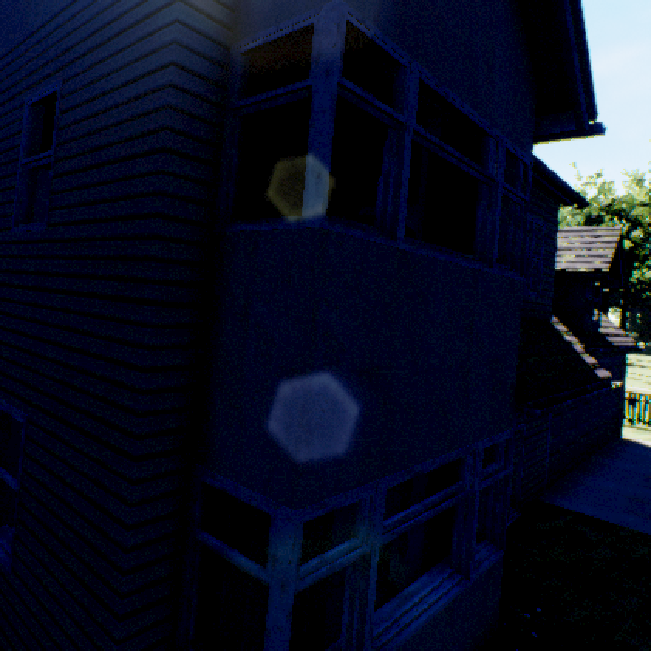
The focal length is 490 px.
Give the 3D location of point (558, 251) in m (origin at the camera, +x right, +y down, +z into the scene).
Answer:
(7.11, -2.31, 15.26)

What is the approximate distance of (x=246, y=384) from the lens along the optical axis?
3.75 m

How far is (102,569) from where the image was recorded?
155 inches

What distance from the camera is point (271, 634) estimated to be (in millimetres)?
3518

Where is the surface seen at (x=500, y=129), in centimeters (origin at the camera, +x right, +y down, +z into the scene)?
(199, -225, 556)

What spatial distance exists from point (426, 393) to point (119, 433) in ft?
8.76

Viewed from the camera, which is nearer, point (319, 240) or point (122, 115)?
point (319, 240)

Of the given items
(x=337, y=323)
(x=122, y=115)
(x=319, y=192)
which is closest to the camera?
(x=319, y=192)

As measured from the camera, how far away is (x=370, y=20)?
3.54 metres

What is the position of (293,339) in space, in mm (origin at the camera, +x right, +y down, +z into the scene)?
(-230, 88, 3462)

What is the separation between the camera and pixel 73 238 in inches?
179

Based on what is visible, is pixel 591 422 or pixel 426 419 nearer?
pixel 426 419

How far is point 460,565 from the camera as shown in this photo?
5853 mm

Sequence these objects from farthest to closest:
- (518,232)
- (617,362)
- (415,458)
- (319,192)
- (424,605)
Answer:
(617,362) → (518,232) → (424,605) → (415,458) → (319,192)

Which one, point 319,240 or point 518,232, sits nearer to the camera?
point 319,240

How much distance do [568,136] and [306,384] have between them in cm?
561

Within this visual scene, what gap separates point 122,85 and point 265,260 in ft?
6.82

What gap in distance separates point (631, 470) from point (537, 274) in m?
7.83

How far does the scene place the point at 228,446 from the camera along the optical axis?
387 centimetres

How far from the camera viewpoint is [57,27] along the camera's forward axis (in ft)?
16.5

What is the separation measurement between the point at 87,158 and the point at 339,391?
125 inches

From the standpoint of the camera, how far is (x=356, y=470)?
3.93 meters

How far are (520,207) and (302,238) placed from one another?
4.16 metres
